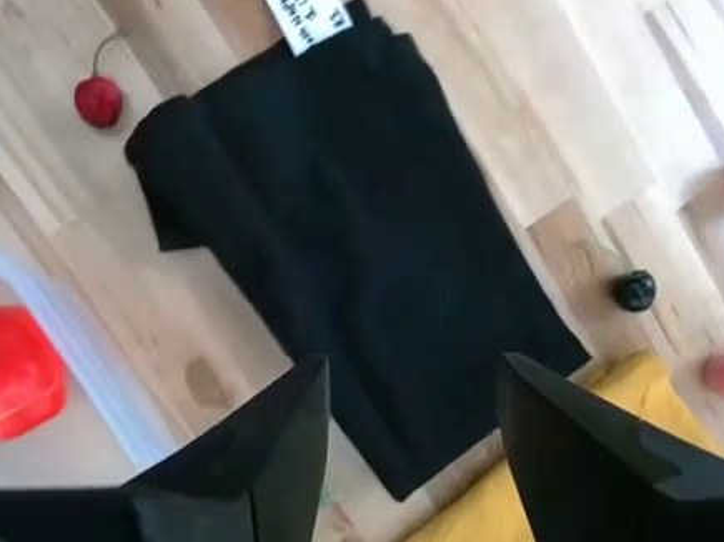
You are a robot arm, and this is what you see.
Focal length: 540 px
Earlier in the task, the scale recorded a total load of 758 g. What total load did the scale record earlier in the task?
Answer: 758 g
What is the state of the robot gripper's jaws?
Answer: Open
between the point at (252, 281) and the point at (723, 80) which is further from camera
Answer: point at (723, 80)
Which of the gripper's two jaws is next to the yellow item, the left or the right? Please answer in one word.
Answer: Right
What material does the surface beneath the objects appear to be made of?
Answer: The surface appears to be made of light-coloured wood.
